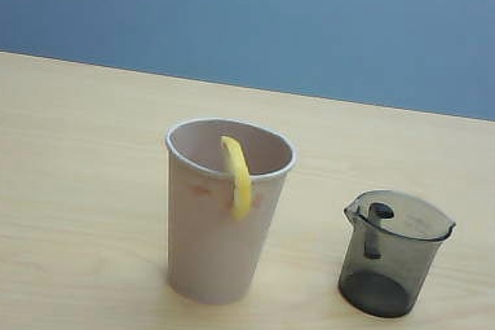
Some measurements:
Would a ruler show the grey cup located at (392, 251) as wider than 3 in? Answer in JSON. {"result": false}
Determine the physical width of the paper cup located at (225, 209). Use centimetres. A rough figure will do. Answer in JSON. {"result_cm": 6}
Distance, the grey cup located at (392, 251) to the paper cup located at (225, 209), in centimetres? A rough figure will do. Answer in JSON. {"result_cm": 11}
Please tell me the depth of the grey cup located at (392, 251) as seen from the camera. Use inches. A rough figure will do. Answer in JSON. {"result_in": 13}
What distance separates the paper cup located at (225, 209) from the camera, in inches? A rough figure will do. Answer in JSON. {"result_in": 12}
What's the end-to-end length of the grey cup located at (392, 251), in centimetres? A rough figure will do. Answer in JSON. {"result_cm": 8}
